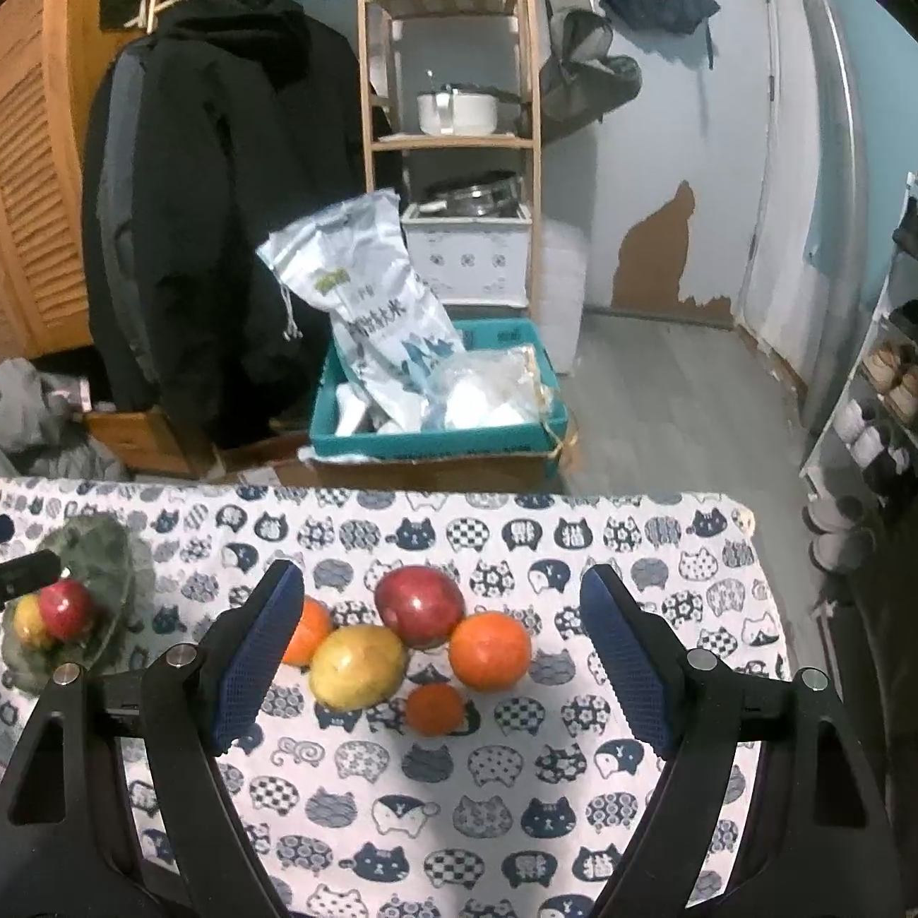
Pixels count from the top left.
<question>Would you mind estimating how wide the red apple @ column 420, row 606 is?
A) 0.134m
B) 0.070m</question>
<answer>B</answer>
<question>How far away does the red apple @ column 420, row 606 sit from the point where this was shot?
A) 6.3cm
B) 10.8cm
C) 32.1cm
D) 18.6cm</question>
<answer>C</answer>
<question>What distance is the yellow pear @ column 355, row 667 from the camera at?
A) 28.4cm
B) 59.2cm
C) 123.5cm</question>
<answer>A</answer>
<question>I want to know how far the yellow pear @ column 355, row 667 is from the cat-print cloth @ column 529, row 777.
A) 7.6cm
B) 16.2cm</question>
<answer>B</answer>
